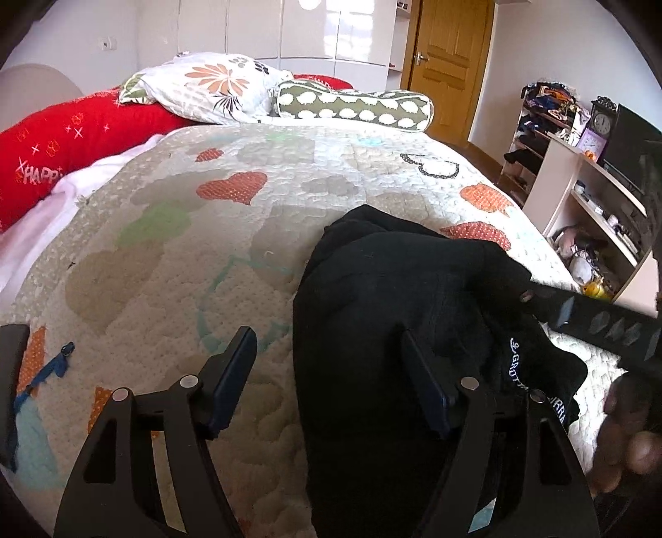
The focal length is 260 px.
[request] What's the distance from my viewpoint to point (226, 68)? A rough figure will do.
[reply] About 20 inches from the camera.
[request] Let me know the depth of point (151, 142). A rough figure will do.
[reply] Point (151, 142) sits about 18 inches away.
[request] What's the distance to point (129, 269) from the camera position? A rough figure will do.
[reply] Roughly 7 inches from the viewpoint.
[request] Looking at this photo, what's the depth of point (386, 350)? A rough figure will do.
[reply] Depth: 4 inches.
[request] Of the two, point (366, 447) and point (378, 313), which one is farther back?
[reply] It would be point (378, 313).
[request] Camera-to-point (249, 307) range? A rough figure will do.
[reply] Estimated at 7 inches.
[request] For the log: distance between point (249, 307) and point (129, 269)? A rough figure will do.
[reply] Approximately 5 inches.
